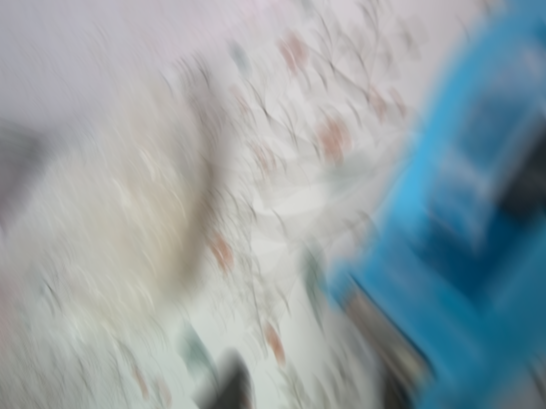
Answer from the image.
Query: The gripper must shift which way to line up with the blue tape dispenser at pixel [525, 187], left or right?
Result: right
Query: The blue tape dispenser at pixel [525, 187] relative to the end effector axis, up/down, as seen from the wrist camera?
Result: up 2.6 in
